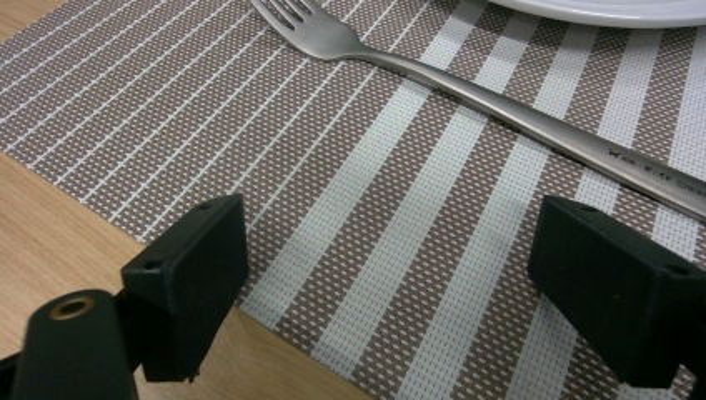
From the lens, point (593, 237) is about 69 millimetres away.
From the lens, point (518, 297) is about 97 millimetres away.
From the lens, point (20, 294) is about 99 millimetres away.
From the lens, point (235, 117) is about 127 millimetres away.
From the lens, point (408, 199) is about 112 millimetres away.
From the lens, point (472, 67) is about 138 millimetres away.
